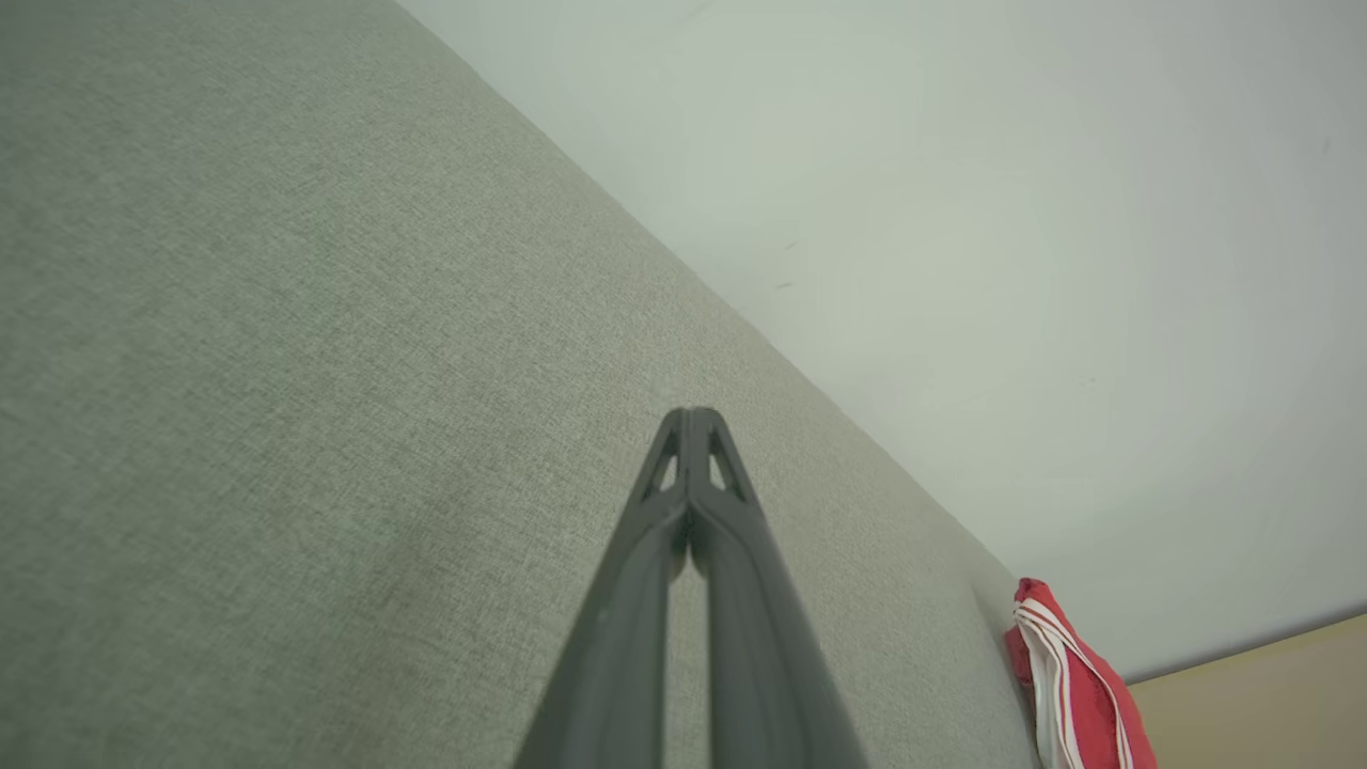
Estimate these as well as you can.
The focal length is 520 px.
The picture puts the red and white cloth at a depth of 36.0 centimeters.
